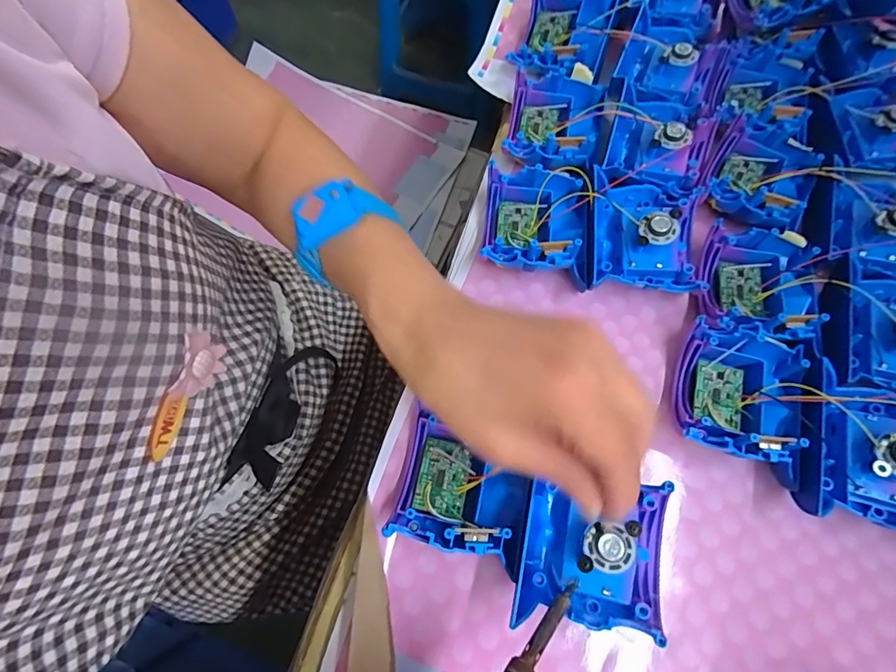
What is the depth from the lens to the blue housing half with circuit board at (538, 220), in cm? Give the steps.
Edges: (535, 166), (534, 269)
Actual span across the line of sight ≈ 7.7 cm
Apparent span = √((535 - 534)² + (269 - 166)²) = 103 px
Focal length ≈ 460 px
Depth = focal length × actual span / apparent span = 460 × 7.7 / 103 = 34.4 cm
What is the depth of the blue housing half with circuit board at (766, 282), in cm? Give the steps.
Edges: (700, 292), (818, 292)
Actual span across the line of sight ≈ 8.4 cm
Apparent span = 818 - 700 = 118 px
Depth = focal length × actual span / apparent span = 460 × 8.4 / 118 = 32.7 cm
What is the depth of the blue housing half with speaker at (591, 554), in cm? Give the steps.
Edges: (663, 482), (663, 647)
Actual span across the line of sight ≈ 9.3 cm
Apparent span = 647 - 482 = 165 px
Depth = focal length × actual span / apparent span = 460 × 9.3 / 165 = 25.9 cm
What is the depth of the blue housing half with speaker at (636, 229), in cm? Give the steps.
Edges: (594, 166), (593, 286)
Actual span across the line of sight ≈ 8.8 cm
Apparent span = √((594 - 593)² + (286 - 166)²) = 120 px
Depth = focal length × actual span / apparent span = 460 × 8.8 / 120 = 33.7 cm
